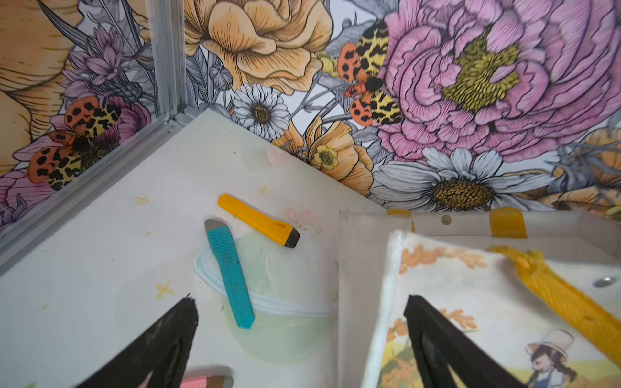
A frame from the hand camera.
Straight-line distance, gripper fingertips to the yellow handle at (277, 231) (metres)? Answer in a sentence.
From the fingertips, the distance to the yellow handle at (277, 231) comes to 0.275 m.
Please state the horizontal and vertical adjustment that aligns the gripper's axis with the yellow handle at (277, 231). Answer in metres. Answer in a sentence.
In the tool frame, pointing the fingers straight at the yellow handle at (277, 231) calls for a shift of 0.045 m left and 0.138 m down.
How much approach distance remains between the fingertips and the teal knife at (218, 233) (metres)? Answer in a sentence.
The approach depth from the fingertips to the teal knife at (218, 233) is about 0.204 m.
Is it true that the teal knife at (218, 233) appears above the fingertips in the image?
Yes.
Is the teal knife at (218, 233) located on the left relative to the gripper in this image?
Yes
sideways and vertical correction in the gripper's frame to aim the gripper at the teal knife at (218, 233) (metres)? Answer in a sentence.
To line the gripper up with the teal knife at (218, 233) in its own frame, it should move 0.129 m left and 0.119 m down.
